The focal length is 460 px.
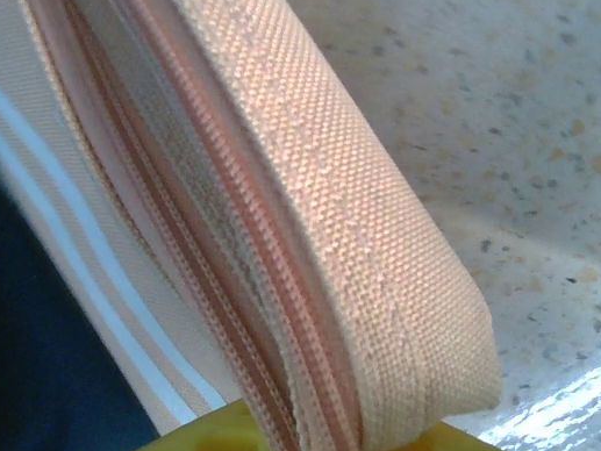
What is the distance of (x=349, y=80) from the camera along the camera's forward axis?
0.376ft

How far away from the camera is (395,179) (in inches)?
2.78

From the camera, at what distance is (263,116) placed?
6.1cm

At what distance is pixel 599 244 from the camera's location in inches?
3.85

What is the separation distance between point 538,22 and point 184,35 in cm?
7.4

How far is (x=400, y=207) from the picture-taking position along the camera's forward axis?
0.068 metres

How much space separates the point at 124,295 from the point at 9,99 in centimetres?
8.1

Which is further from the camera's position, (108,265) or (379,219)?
(108,265)

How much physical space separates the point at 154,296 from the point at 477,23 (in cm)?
13.1

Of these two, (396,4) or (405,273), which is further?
(396,4)

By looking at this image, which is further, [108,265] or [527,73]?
[108,265]

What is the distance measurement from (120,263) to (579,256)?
5.69 inches

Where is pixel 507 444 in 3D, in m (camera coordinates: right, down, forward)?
(0.056, 0.059, 0.119)

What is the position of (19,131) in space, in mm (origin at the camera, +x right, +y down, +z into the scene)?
(-103, -34, 168)

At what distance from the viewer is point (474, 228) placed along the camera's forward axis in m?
0.109

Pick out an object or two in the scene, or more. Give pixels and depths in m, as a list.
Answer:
- pouch (317, 227): 0.059 m

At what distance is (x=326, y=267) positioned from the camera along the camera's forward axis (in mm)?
58

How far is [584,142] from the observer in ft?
0.311
